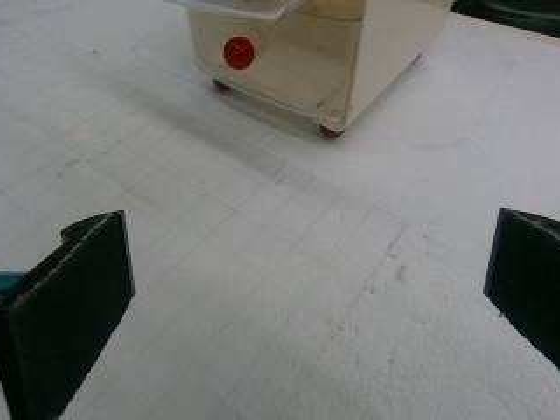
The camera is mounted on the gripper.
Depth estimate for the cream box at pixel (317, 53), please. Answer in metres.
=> 0.196 m.
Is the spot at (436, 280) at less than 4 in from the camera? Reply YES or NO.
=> NO.
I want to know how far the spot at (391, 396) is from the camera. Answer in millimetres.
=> 145 mm.
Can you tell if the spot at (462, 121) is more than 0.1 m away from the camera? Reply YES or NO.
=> YES.
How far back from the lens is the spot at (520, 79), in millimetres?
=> 300 mm.
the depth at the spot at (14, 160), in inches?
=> 8.9 in.
